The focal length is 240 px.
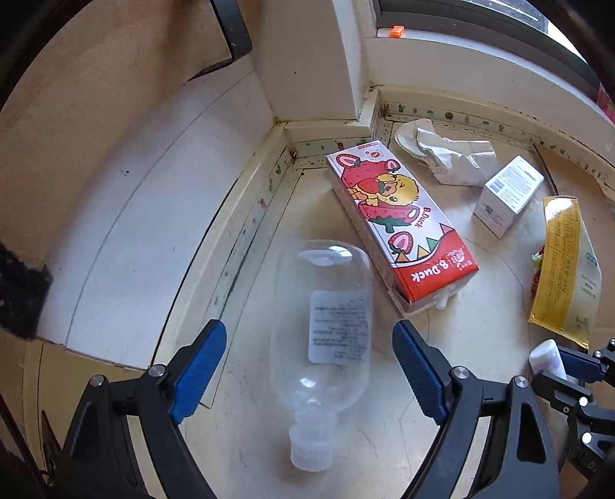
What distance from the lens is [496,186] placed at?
0.442 feet

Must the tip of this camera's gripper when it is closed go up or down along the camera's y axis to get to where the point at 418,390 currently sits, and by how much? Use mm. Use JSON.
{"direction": "down", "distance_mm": 18}

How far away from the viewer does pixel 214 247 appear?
16.7 centimetres

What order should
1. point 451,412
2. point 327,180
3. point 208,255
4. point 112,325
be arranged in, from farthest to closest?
1. point 327,180
2. point 208,255
3. point 112,325
4. point 451,412

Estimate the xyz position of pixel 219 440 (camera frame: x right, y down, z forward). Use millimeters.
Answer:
(-65, 135, 131)

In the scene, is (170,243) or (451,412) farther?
(170,243)

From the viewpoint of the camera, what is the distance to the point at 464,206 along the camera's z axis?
0.17 metres

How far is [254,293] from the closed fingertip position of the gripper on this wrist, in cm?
6.7

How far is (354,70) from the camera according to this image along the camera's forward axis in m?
0.17

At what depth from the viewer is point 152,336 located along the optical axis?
129 millimetres

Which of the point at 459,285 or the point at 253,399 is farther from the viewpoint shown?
the point at 253,399

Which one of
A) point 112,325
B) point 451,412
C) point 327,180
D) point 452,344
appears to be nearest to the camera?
point 451,412

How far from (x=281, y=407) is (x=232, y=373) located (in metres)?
0.04

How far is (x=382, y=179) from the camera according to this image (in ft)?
0.53

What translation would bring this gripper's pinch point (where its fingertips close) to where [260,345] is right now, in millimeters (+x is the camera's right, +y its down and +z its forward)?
(-33, 27, 32)

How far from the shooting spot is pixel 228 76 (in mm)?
143

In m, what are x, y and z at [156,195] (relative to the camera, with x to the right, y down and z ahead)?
(-0.091, -0.040, 0.120)

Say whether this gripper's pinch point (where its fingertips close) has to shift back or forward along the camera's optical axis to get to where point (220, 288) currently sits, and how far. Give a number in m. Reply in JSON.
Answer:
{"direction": "forward", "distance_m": 0.044}

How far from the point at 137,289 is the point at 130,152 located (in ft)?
0.27

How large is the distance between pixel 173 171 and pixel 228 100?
8.1 cm

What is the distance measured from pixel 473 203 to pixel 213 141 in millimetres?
226

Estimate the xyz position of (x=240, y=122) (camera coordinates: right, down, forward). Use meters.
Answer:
(-0.057, -0.121, 0.177)

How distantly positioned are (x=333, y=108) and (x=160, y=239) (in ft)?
0.63

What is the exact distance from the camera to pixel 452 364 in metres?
0.12

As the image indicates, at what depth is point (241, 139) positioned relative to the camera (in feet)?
0.60

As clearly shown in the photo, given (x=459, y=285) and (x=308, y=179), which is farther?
(x=308, y=179)

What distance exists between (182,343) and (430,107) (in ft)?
1.19
